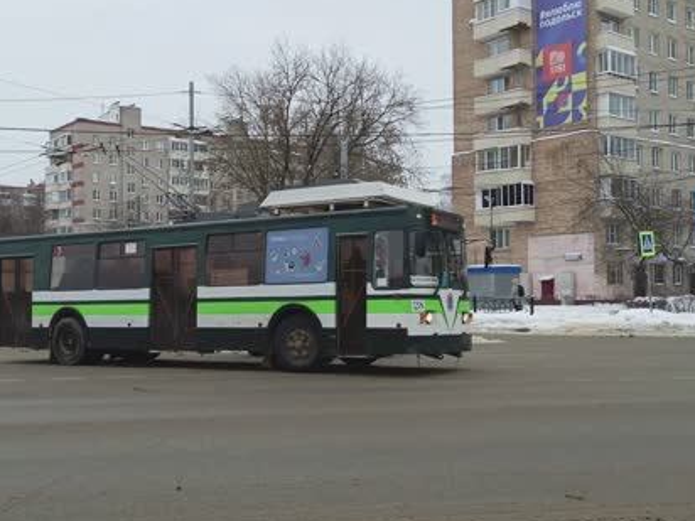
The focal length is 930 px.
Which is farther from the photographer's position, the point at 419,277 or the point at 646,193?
the point at 646,193

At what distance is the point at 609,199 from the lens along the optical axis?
57.9 metres

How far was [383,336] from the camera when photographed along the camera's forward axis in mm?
15944

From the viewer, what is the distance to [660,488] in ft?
22.1

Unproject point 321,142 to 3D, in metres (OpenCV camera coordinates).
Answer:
(-1.35, -6.12, 48.35)

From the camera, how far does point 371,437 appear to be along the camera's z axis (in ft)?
29.8

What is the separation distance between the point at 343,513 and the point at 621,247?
204 feet

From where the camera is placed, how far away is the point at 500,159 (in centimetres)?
7003

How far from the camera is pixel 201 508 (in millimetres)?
6237

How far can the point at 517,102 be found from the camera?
223ft

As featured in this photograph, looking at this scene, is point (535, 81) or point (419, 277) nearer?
point (419, 277)

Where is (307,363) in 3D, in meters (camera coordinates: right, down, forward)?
(-0.71, 1.84, 16.68)

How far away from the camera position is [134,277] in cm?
1930

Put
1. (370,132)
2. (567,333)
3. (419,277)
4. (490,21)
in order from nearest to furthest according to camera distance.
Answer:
(419,277)
(567,333)
(370,132)
(490,21)

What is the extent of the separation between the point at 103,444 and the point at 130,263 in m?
10.8

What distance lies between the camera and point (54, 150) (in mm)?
31871

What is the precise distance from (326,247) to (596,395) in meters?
5.93

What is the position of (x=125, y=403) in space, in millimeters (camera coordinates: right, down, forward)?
(-2932, 1895, 12314)

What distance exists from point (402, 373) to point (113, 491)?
10.3 metres

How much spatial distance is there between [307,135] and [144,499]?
42.2m

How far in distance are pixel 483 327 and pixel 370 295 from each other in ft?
68.9

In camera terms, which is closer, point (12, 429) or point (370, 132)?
point (12, 429)

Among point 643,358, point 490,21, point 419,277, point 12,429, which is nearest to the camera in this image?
point 12,429
